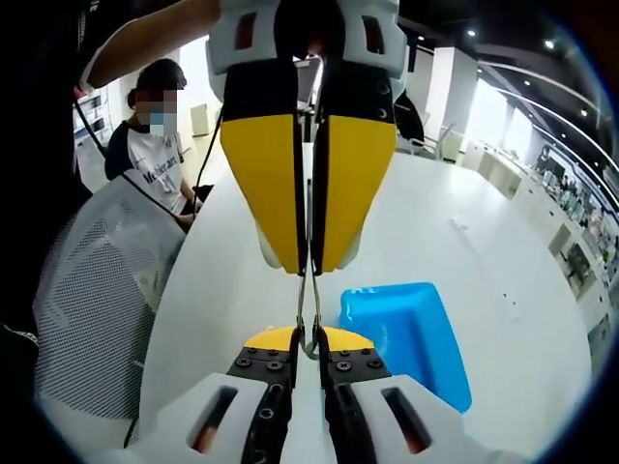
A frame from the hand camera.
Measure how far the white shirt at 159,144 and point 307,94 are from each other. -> approx. 63.3 centimeters
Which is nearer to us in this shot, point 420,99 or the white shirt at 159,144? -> the white shirt at 159,144
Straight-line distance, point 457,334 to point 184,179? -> approx. 104.8 centimeters
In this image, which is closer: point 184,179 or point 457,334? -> point 457,334
